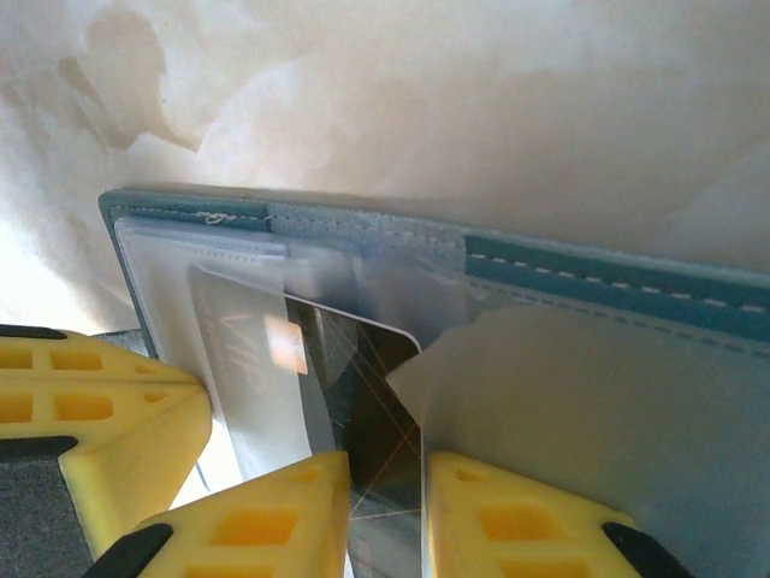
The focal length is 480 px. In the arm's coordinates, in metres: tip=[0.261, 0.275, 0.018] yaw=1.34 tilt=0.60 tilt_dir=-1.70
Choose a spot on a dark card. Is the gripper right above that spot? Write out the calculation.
Dark card: pixel (361, 397)
Going straight down, the gripper lands at: (390, 470)
Offset right in the picture ≈ -0.008 m
Offset up in the picture ≈ 0.015 m
Picture right, in the arm's axes = (cos(yaw), sin(yaw)) = (cos(1.34), sin(1.34)) = (0.229, 0.973)
Picture up, in the arm's axes = (-sin(yaw), cos(yaw)) = (-0.973, 0.229)
Move = offset right × picture right + offset up × picture up = -0.008 × (0.229, 0.973) + 0.015 × (-0.973, 0.229) = (-0.016, -0.004) m
Target = tip + move = (0.261, 0.275) + (-0.016, -0.004) = (0.245, 0.271) m
Length of the move = √((-0.016)² + (-0.004)²) = 0.016 m
Lined up (within 0.02 m)? 0.016 < 0.02, so yes
